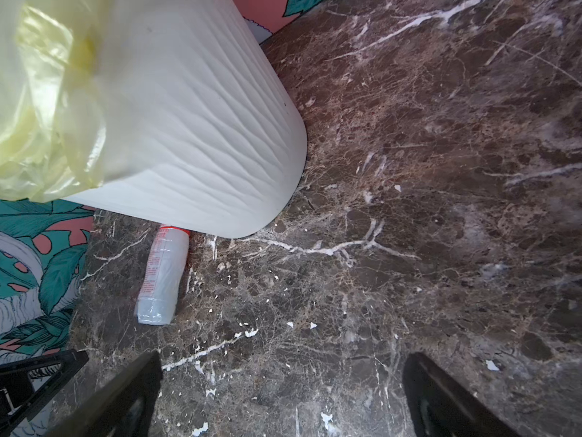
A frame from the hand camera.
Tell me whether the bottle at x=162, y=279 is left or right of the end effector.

left

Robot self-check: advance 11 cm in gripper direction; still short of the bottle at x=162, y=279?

yes

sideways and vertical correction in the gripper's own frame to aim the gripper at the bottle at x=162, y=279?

left by 16.9 cm / down by 13.3 cm

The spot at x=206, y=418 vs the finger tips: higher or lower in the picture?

lower

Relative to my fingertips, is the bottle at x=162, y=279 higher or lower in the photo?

higher

